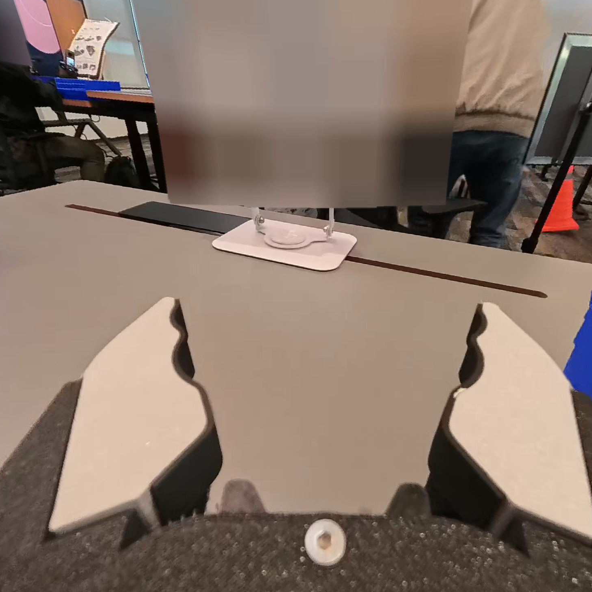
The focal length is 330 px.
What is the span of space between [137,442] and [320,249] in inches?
20.43

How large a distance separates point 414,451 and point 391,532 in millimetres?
232

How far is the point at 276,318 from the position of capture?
403 mm

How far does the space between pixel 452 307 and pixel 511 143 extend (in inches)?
33.62

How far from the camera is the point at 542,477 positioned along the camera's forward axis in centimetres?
5.6

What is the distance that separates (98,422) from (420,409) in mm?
269

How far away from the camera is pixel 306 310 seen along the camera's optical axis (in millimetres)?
418

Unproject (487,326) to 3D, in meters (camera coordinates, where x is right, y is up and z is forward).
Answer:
(0.062, -0.010, 0.098)

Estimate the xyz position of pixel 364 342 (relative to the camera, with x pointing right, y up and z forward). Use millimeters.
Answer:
(80, -55, 361)

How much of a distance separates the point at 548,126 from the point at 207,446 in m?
1.24

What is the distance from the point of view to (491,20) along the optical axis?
34.86 inches

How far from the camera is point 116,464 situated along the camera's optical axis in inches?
2.56

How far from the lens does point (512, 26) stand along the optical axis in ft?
2.86

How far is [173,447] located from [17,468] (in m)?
0.03

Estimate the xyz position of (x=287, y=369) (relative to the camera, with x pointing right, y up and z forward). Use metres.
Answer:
(-0.006, -0.076, 0.326)

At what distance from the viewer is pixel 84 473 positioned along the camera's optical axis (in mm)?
64

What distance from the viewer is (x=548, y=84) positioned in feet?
2.85

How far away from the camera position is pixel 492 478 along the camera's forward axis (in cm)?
5.6
